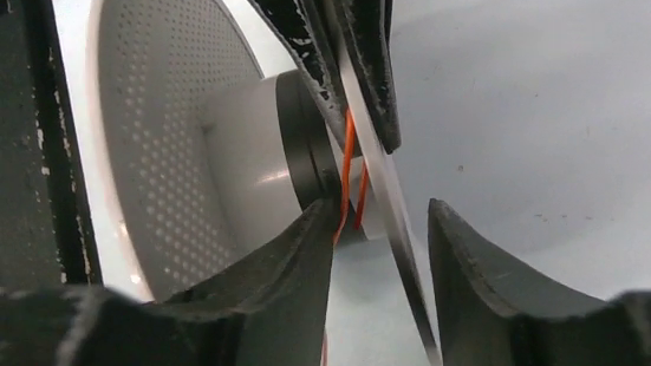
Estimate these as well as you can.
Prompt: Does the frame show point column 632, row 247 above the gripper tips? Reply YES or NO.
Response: NO

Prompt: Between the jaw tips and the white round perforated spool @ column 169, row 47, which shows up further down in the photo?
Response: the jaw tips

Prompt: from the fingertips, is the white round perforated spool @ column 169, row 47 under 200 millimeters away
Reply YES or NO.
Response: YES

